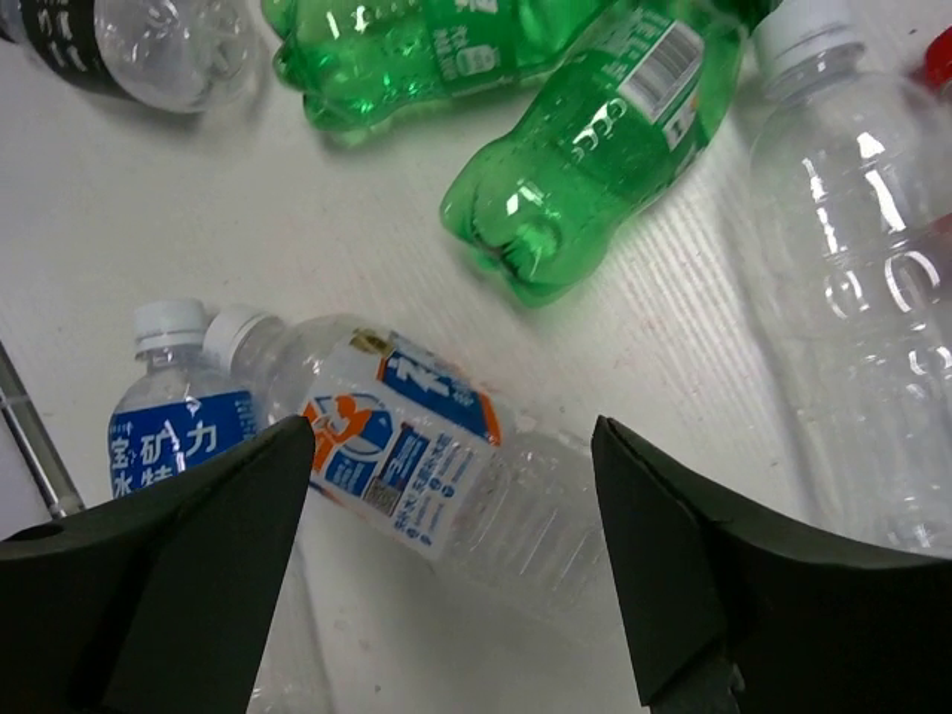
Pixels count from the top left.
Input: Scanning this image left to right, as in English, would you reach the black label located at column 61, row 26 after or before the centre?
Output: Before
Input: After a horizontal flip of the image, would the green bottle located at column 626, row 115 sit on the right side of the black label located at column 61, row 26?
Output: No
Input: Taking min over x of the image's centre point and the green bottle located at column 626, row 115, which would be picked, the centre or the object?
Output: The centre
Input: Which way should the camera turn, right or left, for the blue label located at column 156, row 442 to still be visible after whatever is at the centre of the current view has left the frame?
Output: Left
Input: Reading the photo left to right like a line of English text, do you come to the blue label located at column 156, row 442 after or before the photo's centre?
Output: Before
